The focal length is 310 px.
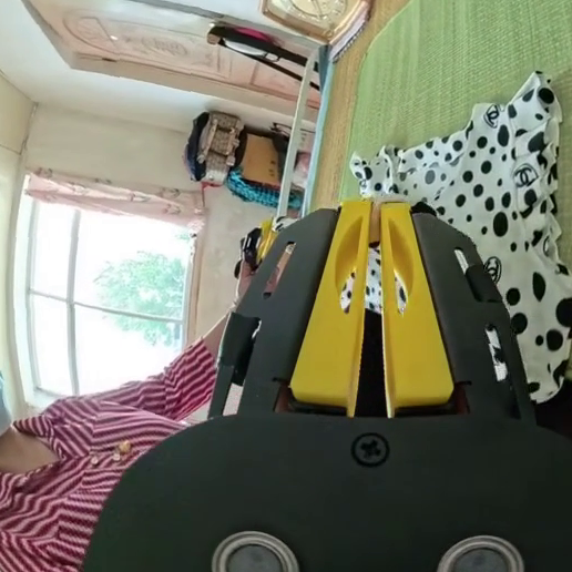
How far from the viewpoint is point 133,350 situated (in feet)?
8.90

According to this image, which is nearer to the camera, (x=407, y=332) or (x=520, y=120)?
(x=407, y=332)

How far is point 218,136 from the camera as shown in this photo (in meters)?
1.73

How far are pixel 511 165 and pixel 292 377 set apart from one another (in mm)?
292

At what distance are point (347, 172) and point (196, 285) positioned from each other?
2.09m

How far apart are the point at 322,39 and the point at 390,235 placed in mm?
1004

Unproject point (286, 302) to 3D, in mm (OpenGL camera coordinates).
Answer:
(0, -4, -84)

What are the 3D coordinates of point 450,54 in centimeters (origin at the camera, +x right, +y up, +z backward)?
(21.8, 31.8, -30.4)

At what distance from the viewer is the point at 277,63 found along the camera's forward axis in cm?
96.7

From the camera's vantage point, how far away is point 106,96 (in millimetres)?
1707

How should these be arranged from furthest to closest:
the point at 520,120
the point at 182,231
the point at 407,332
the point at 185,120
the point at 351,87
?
the point at 182,231 > the point at 185,120 > the point at 351,87 > the point at 520,120 > the point at 407,332

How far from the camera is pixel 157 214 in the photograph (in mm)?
2254

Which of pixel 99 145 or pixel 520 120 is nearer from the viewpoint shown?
pixel 520 120

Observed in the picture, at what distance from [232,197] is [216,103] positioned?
850mm

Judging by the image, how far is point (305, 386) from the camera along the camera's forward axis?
69mm

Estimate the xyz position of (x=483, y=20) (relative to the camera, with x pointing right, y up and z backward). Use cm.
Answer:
(23.6, 33.0, -23.4)

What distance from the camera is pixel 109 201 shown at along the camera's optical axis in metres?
2.19

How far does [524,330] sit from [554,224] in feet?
0.31

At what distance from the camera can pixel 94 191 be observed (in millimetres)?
2150

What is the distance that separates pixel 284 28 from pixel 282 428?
1101 mm

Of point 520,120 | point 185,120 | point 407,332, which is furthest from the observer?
point 185,120

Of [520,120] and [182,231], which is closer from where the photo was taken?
[520,120]

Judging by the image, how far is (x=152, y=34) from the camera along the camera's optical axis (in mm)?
1010
